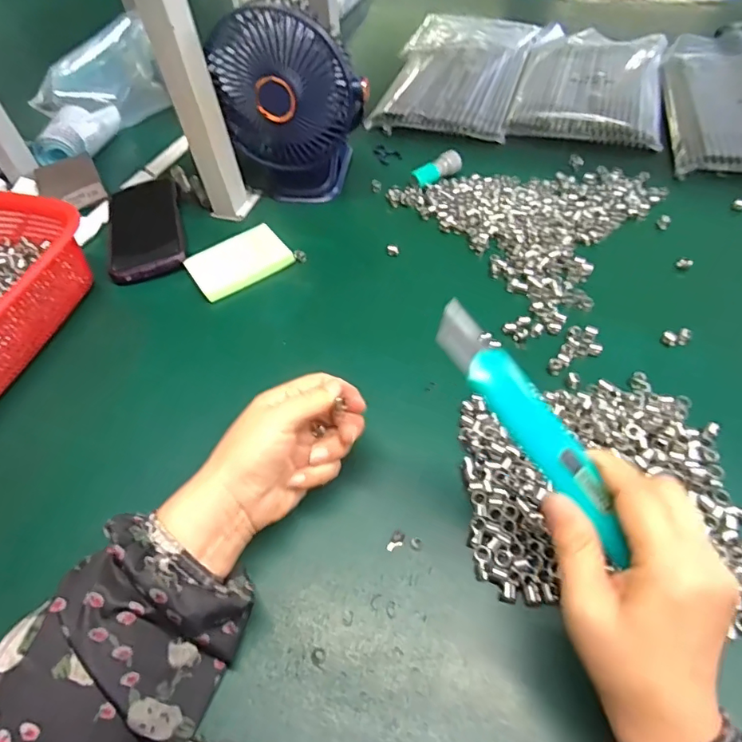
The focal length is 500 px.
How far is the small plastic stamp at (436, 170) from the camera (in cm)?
57.1
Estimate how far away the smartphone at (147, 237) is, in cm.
54.4
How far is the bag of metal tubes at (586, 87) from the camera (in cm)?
68.8
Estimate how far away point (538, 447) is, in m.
0.235
